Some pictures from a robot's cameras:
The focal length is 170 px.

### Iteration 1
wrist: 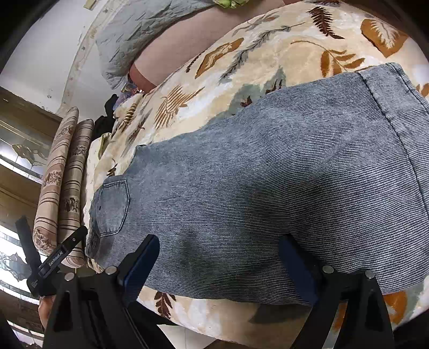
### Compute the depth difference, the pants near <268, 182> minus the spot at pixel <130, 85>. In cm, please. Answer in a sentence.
My estimate is -47.5 cm.

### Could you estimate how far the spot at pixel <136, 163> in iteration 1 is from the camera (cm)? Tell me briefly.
Approximately 29.4 cm.


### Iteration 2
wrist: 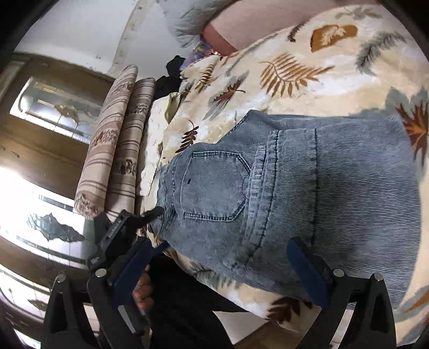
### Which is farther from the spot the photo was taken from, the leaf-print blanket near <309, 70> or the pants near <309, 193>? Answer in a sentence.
It's the leaf-print blanket.

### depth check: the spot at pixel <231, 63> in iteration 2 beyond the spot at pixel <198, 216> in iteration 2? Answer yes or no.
yes

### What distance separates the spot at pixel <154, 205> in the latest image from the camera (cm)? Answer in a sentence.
It's about 45.5 cm away.


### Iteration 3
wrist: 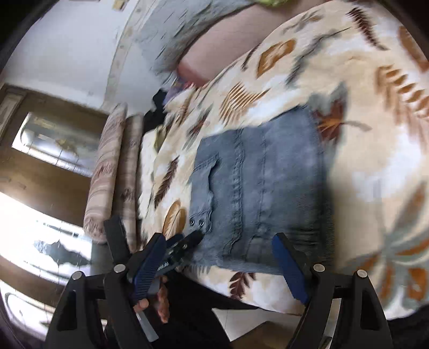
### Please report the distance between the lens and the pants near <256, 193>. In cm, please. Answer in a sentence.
It's roughly 18.9 cm from the lens.

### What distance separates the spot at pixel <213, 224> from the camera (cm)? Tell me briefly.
Around 22.2 cm.

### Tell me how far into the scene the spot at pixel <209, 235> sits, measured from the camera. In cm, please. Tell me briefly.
About 22.2 cm from the camera.

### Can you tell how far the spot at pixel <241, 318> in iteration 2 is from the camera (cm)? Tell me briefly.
56.2 cm or so.

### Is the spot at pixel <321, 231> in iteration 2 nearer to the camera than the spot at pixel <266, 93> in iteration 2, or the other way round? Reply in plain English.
The spot at pixel <321, 231> in iteration 2, by the look of it.

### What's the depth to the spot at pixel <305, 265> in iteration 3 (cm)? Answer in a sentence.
The spot at pixel <305, 265> in iteration 3 sits about 7.0 cm away.

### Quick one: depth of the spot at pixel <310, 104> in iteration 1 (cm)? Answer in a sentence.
I'd say 11.0 cm.

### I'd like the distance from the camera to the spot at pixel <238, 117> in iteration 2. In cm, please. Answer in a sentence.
The depth is 29.8 cm.

